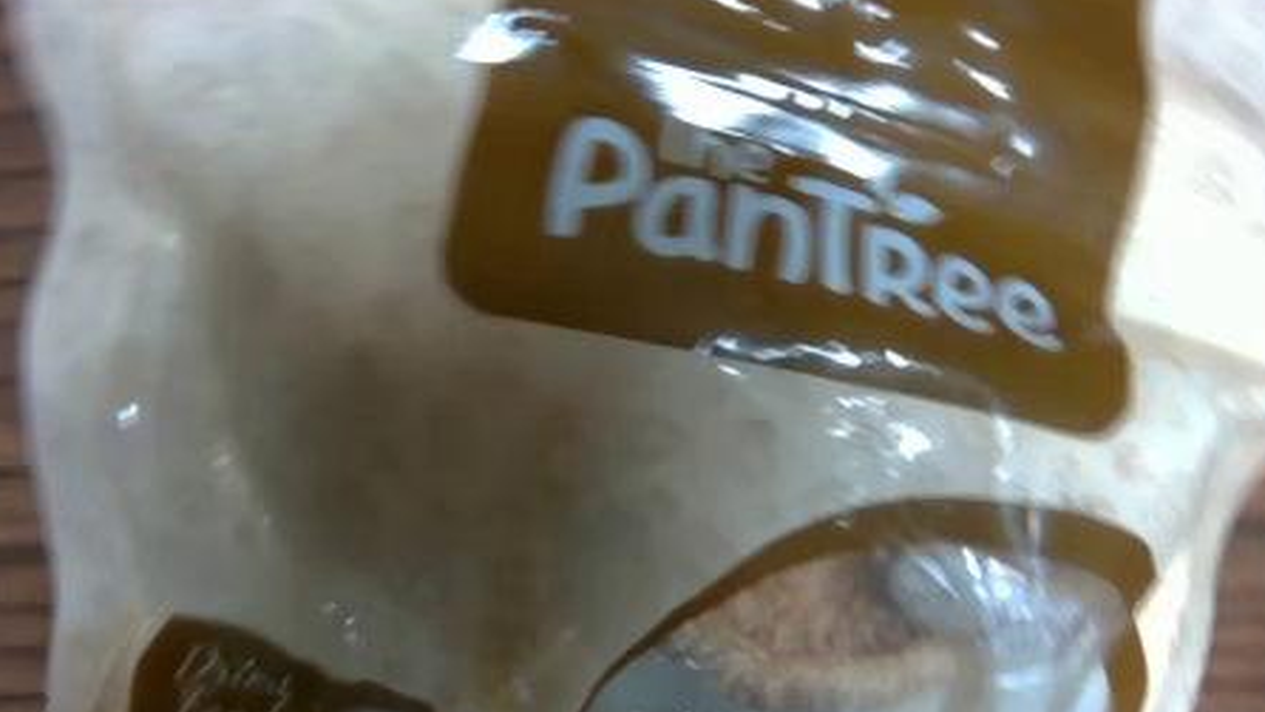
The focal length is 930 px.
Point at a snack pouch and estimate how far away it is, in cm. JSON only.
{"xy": [696, 338], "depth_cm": 10.4}
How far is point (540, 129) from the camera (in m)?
0.100
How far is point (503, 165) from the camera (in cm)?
9.9
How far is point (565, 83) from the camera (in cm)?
10.0
